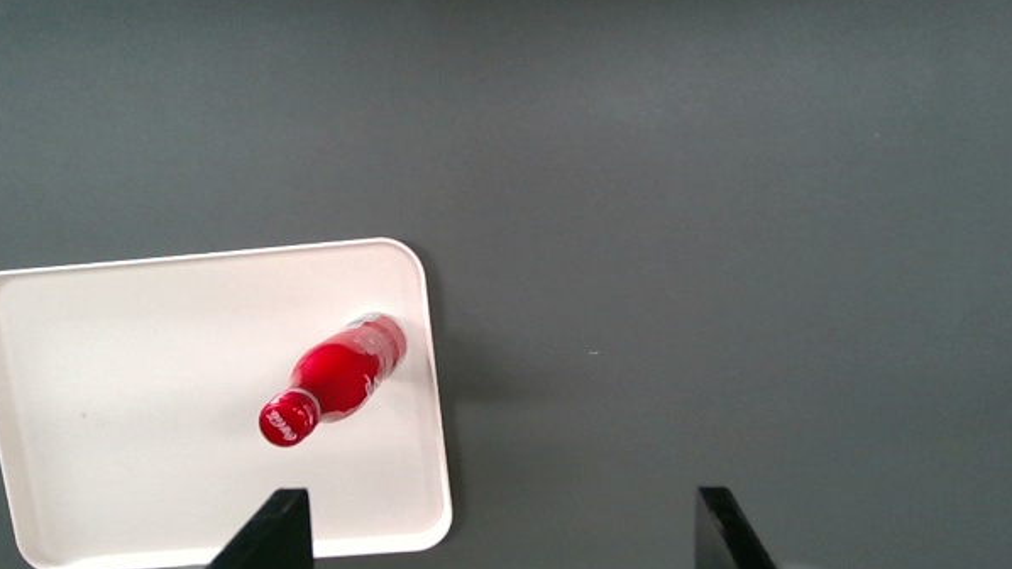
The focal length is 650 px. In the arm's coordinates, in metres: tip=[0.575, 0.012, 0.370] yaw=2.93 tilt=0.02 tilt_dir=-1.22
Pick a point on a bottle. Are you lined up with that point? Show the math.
Bottle: at (335, 376)
Spot straight below the gripper: (532, 287)
Gap right in the image: about -0.122 m
Gap up in the image: about -0.037 m
Image right, in the arm's axes = (cos(yaw), sin(yaw)) = (cos(2.93), sin(2.93)) = (-0.978, 0.210)
Image up, in the arm's axes = (-sin(yaw), cos(yaw)) = (-0.210, -0.978)
Move = gap right * image right + gap up * image up = -0.122 * (-0.978, 0.210) + (-0.037) * (-0.210, -0.978) = (0.127, 0.011) m
Target = tip + move = (0.575, 0.012) + (0.127, 0.011) = (0.702, 0.023) m
Length of the move = sqrt(0.127^2 + 0.011^2) = 0.127 m
Lined up (within 0.02 m)? 0.127 >= 0.02, so no
